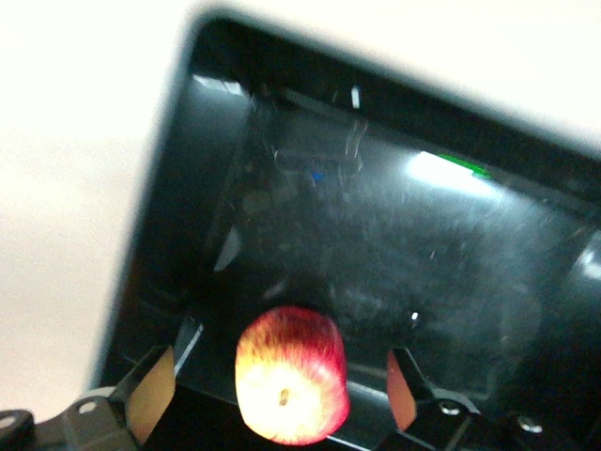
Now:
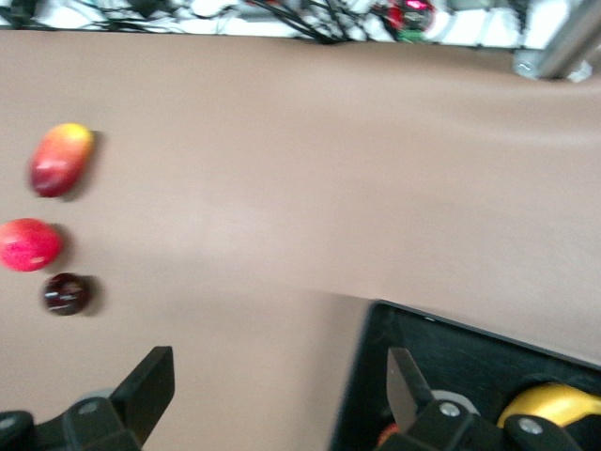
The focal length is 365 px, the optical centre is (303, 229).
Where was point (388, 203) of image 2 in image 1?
out of view
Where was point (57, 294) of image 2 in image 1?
out of view
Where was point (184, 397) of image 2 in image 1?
out of view
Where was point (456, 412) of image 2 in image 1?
on the gripper
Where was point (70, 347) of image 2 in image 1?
out of view
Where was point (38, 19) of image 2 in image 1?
out of view
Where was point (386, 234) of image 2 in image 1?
out of view
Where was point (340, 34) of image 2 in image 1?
out of view
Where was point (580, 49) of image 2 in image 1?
out of view
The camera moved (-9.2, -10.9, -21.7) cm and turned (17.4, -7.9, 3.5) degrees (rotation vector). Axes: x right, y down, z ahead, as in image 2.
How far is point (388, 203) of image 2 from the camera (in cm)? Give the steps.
In image 1: out of view, so can't triangulate
Depth ≈ 47.1 cm
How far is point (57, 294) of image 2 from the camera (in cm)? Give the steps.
In image 1: out of view, so can't triangulate
Depth ≈ 49.7 cm
